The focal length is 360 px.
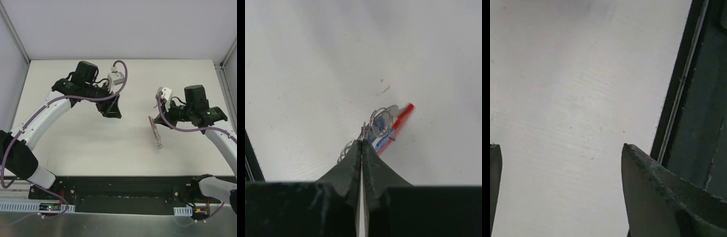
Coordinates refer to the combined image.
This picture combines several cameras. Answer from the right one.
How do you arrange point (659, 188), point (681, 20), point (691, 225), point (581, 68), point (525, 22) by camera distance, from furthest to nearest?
point (681, 20), point (581, 68), point (525, 22), point (659, 188), point (691, 225)

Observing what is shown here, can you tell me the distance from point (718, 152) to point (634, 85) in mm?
146

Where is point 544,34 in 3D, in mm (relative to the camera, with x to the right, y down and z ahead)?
(-68, -90, 374)

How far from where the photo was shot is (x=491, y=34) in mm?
349

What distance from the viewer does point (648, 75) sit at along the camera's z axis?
43.1 centimetres

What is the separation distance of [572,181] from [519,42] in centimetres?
15.8

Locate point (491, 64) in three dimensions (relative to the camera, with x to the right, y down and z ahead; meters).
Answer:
(-0.118, -0.054, 0.349)

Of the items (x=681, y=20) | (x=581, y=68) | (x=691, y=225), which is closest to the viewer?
(x=691, y=225)

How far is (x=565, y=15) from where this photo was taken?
385 mm

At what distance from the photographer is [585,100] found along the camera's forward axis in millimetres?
394

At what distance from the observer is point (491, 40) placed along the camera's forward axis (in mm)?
349

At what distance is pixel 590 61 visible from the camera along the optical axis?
398 millimetres

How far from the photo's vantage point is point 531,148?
1.200 feet

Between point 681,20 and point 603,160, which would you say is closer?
point 603,160

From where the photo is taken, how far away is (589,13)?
0.398 metres

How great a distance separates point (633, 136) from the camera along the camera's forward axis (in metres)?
0.421

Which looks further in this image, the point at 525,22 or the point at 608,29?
the point at 608,29

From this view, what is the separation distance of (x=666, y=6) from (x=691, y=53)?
0.224 feet

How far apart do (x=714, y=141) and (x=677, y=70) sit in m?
0.103

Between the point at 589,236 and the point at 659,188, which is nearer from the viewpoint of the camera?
the point at 659,188

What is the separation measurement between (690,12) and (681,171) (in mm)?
200

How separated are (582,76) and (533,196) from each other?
0.456ft

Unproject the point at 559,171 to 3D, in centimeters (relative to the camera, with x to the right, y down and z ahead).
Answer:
(-5.3, 5.6, 37.9)
